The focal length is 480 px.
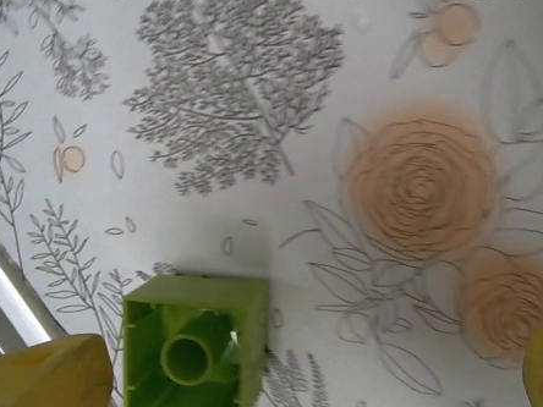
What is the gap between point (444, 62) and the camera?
0.387ft

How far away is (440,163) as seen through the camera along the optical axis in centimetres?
12.2

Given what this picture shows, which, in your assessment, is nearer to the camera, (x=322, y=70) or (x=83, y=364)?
(x=83, y=364)

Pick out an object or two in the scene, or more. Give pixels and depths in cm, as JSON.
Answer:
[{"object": "square green brick", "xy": [195, 350], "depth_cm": 13.1}]

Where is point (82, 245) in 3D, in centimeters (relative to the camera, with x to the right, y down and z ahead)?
(-5.6, 1.2, 14.9)

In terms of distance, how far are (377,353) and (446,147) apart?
0.197ft

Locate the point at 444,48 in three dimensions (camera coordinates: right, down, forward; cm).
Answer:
(4.5, -4.0, 11.8)

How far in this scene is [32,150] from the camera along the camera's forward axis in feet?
0.487

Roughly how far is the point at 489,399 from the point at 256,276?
0.072m

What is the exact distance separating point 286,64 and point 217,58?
20 mm

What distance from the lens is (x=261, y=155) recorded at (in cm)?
13.3

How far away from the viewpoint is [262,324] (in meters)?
0.132

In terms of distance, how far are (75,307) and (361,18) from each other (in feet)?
0.392

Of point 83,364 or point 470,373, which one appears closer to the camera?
point 83,364

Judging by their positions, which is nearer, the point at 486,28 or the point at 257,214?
the point at 486,28

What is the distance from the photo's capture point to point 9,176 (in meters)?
0.151

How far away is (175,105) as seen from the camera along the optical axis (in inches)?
5.36

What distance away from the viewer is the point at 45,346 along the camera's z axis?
9.0 centimetres
